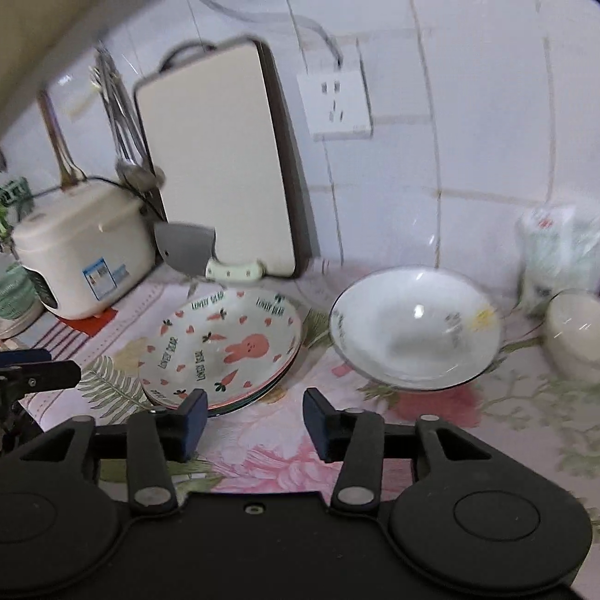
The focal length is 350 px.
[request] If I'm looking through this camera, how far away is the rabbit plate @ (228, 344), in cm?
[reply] Estimated at 43.1 cm.
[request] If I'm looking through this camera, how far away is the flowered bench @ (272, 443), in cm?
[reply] Estimated at 32.1 cm.
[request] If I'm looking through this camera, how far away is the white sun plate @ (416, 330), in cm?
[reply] Estimated at 38.4 cm.
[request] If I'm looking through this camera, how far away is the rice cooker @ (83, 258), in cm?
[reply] Estimated at 54.4 cm.
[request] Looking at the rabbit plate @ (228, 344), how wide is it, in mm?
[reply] Close to 201 mm.
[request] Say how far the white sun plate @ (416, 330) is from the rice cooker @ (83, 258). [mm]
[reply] Around 533 mm, point to point.
